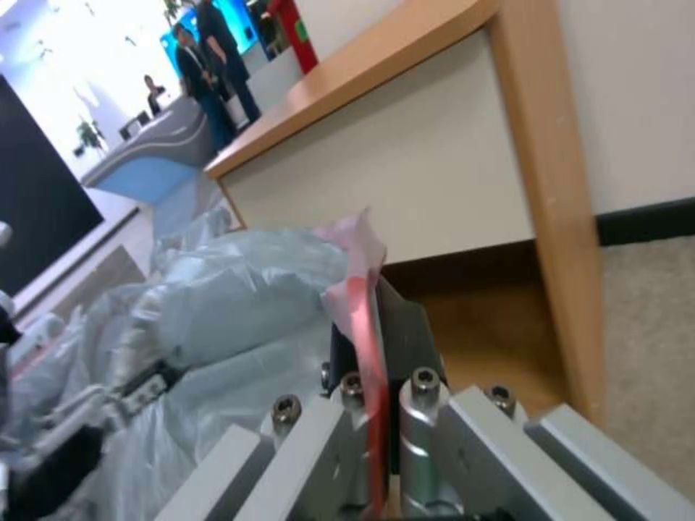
<question>which one closer to camera, pixel (146, 161) or pixel (580, 101)?</question>
<answer>The nearer one is pixel (580, 101).</answer>
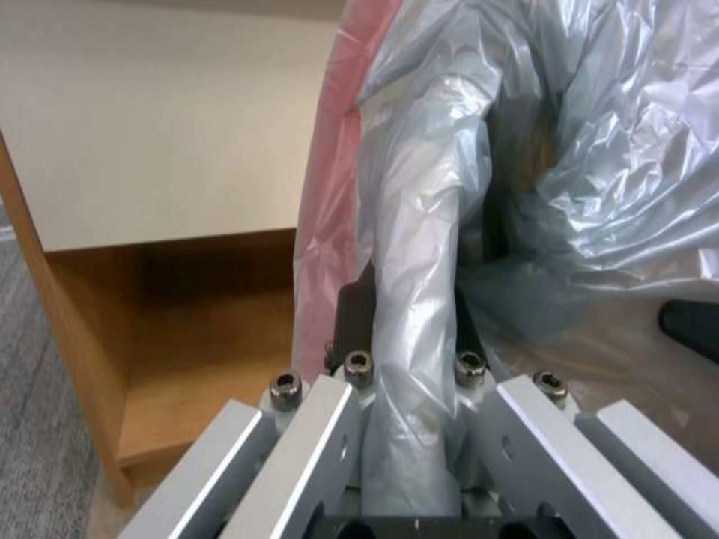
<question>which one closer to camera, pixel (273, 359) or pixel (51, 236)?</question>
<answer>The nearer one is pixel (51, 236).</answer>
